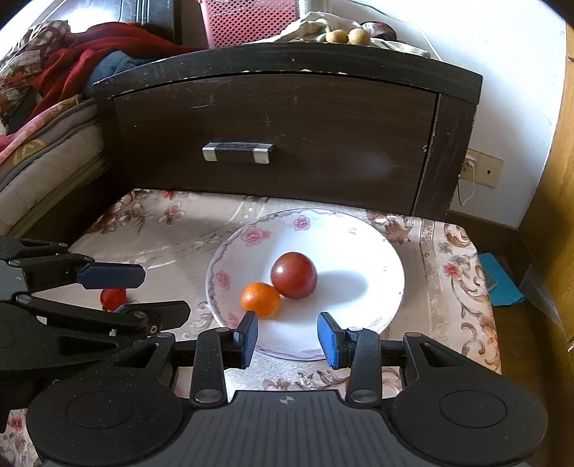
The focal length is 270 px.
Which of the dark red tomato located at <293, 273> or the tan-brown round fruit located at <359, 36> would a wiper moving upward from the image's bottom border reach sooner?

the dark red tomato

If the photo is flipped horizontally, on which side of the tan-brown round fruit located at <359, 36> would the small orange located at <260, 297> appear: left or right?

right

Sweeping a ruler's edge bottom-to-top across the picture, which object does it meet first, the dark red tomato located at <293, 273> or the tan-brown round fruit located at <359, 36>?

the dark red tomato

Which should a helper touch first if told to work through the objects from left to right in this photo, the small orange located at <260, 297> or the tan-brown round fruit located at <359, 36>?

the small orange

